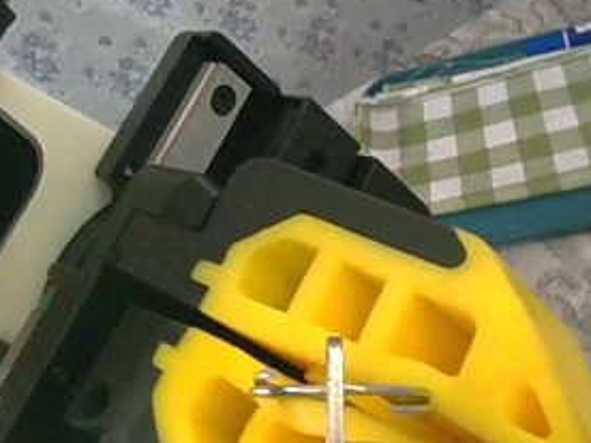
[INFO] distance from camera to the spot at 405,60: 86.2 cm.
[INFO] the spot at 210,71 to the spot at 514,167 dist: 50.7 cm.
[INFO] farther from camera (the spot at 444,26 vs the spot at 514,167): The spot at 444,26.
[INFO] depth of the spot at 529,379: 10.5 cm.
